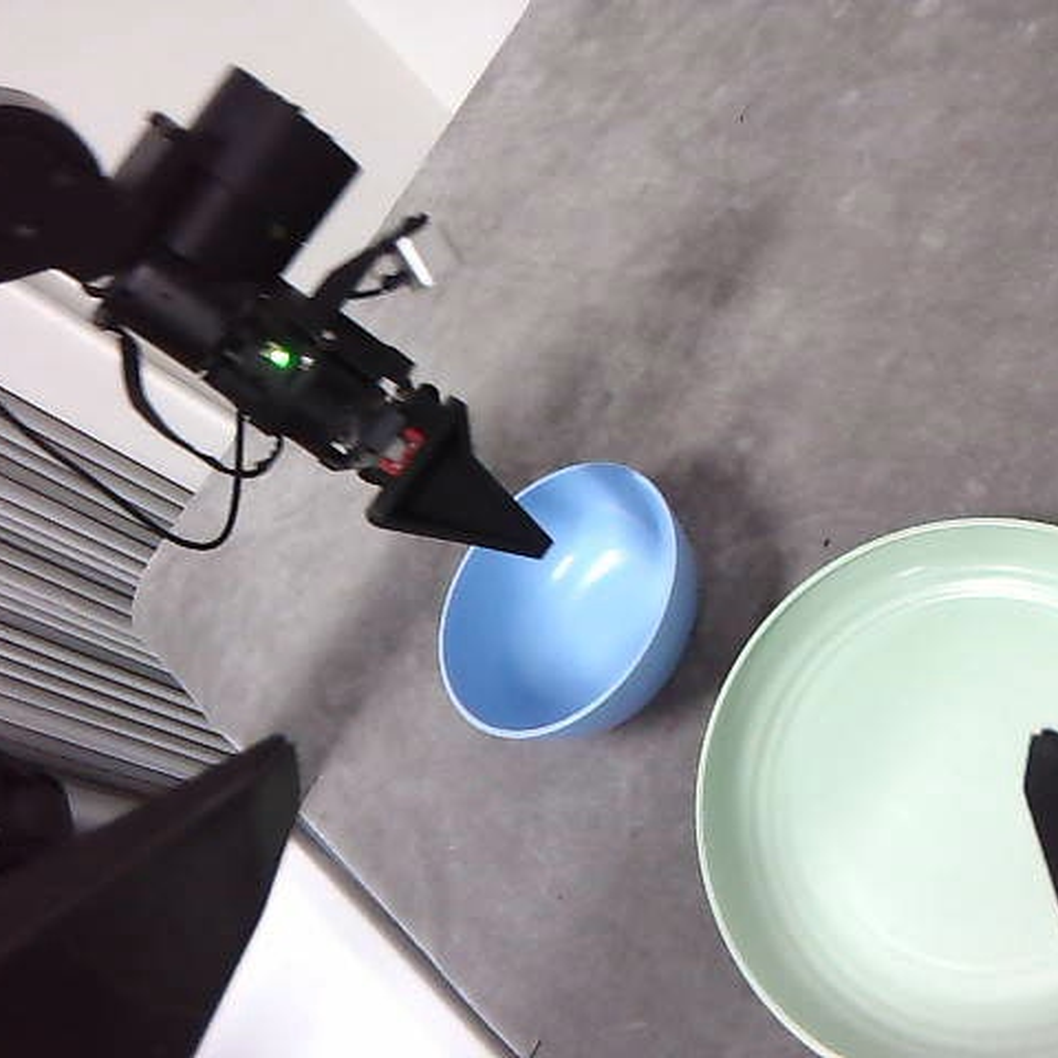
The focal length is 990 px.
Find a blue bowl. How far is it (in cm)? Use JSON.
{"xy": [558, 644], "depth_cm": 49.7}
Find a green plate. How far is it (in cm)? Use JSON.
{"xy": [880, 893], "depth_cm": 36.1}
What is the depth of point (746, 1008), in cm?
37.4
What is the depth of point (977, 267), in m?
0.471
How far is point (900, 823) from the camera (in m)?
0.368
